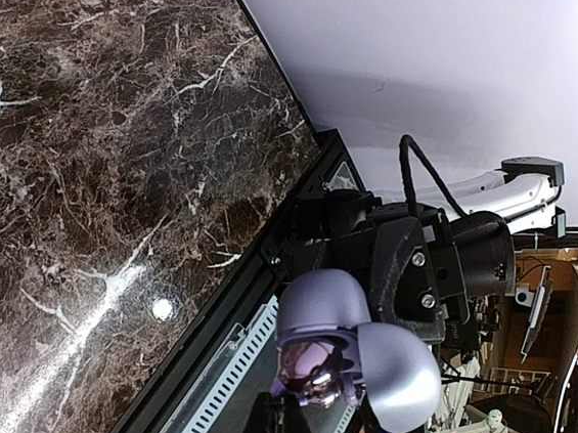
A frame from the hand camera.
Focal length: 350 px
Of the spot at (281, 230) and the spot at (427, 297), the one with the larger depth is the spot at (281, 230).
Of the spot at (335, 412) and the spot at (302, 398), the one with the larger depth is the spot at (335, 412).
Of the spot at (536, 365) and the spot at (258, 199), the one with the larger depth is the spot at (536, 365).
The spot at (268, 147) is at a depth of 52.5 centimeters.
